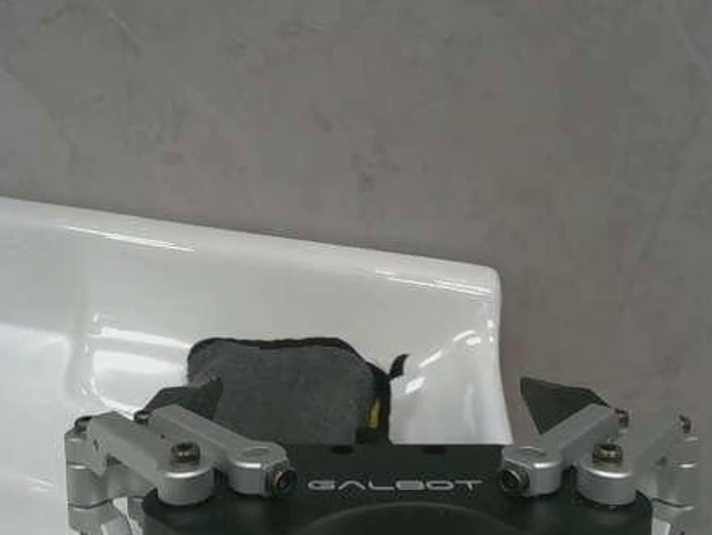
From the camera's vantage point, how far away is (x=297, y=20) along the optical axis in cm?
28.3

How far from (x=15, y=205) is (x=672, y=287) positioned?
1.157 ft

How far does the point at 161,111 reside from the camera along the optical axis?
1.018 feet

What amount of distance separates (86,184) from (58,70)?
6.1cm

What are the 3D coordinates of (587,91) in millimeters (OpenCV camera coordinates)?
(107, -82, 291)

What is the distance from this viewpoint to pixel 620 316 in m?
0.35

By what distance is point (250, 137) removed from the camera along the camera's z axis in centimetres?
31.4

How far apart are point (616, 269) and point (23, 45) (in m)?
0.32

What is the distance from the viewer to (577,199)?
319mm

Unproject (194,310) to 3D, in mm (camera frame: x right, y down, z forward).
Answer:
(-83, 21, 321)

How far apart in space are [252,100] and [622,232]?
0.20 m

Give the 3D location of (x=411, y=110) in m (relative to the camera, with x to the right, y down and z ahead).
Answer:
(0.026, -0.076, 0.301)

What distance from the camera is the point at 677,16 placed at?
0.27 m

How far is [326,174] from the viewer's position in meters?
0.32

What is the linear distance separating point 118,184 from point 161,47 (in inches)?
3.14

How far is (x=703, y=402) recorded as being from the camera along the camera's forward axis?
1.248 feet

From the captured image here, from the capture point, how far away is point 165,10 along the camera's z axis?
28.4cm

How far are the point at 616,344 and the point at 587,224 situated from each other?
0.08 meters
